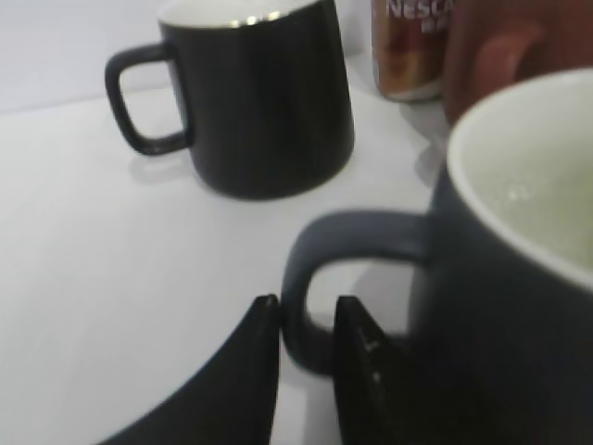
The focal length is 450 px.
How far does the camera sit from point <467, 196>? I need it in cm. Roughly 8.3 centimeters.
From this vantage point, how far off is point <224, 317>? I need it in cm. It's about 16.8 centimeters away.
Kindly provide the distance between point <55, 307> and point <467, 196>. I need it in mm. approx 170 millimeters
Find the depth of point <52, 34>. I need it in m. That's 0.342 meters.
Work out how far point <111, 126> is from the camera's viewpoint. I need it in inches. The depth is 12.7 inches.
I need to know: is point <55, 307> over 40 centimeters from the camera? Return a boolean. False
